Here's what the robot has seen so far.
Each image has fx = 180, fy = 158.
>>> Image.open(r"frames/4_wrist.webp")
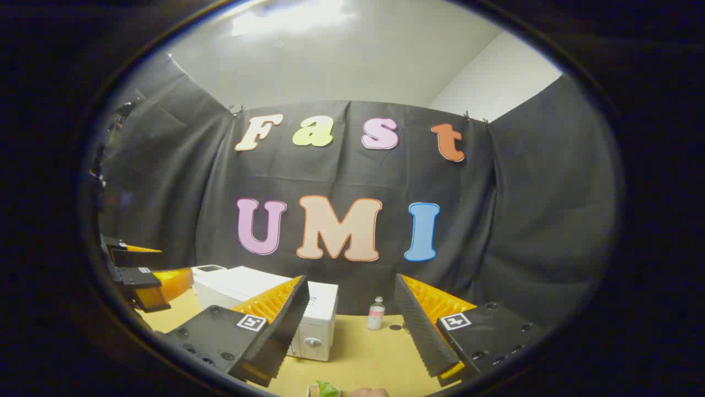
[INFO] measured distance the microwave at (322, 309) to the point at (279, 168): 0.764 m
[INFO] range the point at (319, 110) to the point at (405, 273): 1.128 m
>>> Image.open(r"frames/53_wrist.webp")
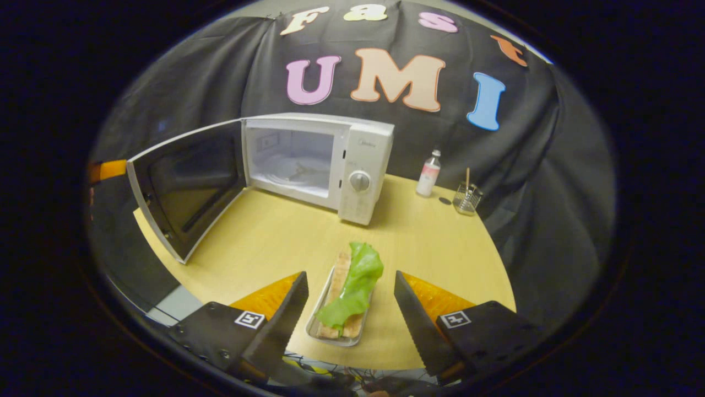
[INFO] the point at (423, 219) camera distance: 0.505 m
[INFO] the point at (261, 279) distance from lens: 0.260 m
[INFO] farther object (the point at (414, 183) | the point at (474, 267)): The point at (414, 183)
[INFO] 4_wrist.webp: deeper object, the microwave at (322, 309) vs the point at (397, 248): The point at (397, 248)
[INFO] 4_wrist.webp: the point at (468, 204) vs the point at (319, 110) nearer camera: The point at (468, 204)
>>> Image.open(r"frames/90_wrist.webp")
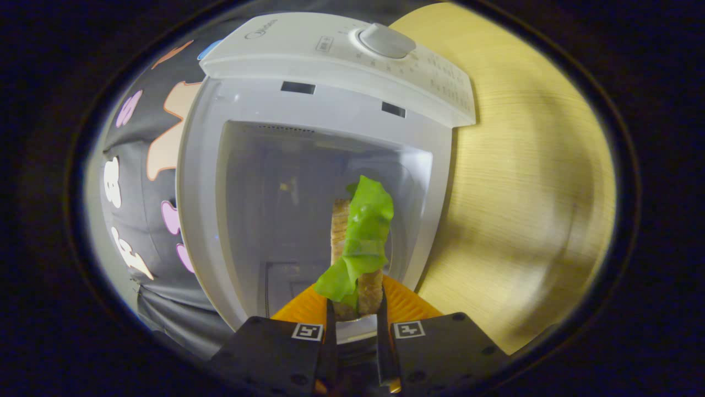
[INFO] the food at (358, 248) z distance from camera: 0.108 m
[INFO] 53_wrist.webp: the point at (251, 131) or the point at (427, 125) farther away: The point at (427, 125)
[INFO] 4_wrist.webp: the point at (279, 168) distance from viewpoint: 0.853 m
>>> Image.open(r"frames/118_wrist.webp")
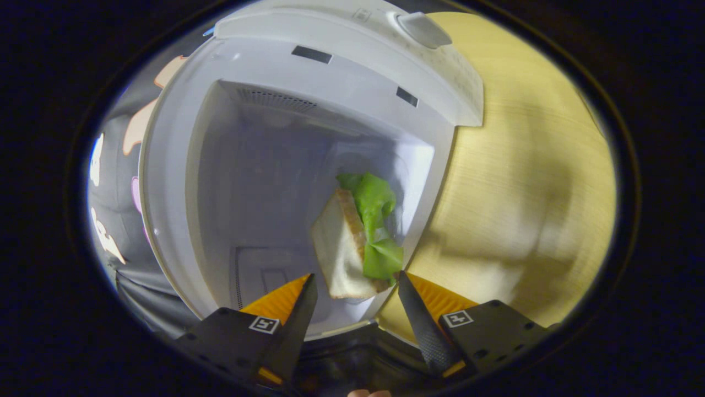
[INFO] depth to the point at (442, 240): 0.174 m
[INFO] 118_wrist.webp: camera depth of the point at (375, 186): 0.161 m
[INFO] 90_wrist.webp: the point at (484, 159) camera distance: 0.138 m
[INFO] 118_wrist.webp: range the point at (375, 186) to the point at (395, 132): 0.059 m
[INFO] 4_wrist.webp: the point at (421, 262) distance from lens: 0.752 m
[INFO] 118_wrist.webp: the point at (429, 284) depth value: 0.110 m
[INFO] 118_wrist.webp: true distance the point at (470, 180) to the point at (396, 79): 0.131 m
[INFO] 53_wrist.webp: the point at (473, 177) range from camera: 0.662 m
